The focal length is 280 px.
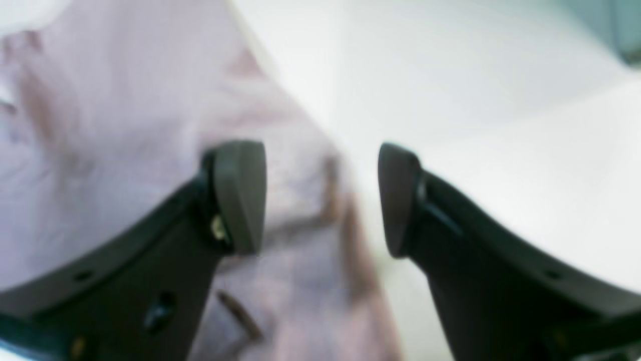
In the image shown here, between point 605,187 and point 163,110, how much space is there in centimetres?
25.3

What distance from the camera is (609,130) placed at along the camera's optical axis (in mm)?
141

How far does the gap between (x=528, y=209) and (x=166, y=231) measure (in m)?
0.166

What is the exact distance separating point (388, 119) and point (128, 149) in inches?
6.41

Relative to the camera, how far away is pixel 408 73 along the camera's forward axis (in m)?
0.157

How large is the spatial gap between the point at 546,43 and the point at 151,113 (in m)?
0.234

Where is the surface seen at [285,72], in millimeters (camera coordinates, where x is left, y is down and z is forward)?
(22, -66, 166)

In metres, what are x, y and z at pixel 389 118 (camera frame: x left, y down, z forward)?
(-0.039, -0.036, 0.156)

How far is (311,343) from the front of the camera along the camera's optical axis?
0.153m

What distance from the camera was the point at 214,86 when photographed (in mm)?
170

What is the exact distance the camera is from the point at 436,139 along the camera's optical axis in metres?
0.152

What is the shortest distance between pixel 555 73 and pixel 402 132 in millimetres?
87

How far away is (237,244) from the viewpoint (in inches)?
3.59

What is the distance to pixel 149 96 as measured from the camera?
17.5 centimetres

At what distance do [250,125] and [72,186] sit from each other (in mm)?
127

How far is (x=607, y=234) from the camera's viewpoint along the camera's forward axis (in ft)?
0.450

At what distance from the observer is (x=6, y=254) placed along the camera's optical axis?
0.597 ft

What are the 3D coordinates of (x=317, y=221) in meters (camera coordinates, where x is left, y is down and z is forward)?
(0.002, 0.023, 0.158)
